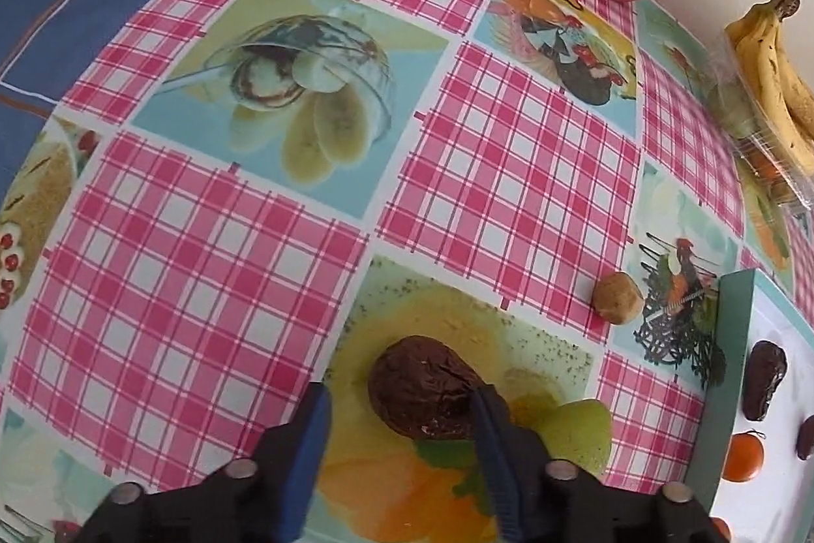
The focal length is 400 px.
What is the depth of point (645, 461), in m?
0.170
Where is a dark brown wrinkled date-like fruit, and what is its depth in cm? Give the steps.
Location: (421, 386)
Opposite edges: (411, 438), (435, 340)
Span in pixels = sqrt((435 - 411)^2 + (438 - 340)^2) = 101 px
Real span ≈ 3.3 cm
Distance = focal length * real span / span in pixels = 400 * 3.3 / 101 = 13.1 cm
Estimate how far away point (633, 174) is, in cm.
19.5
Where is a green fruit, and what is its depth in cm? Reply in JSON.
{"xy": [576, 430], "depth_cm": 13.0}
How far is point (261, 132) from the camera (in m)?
0.149
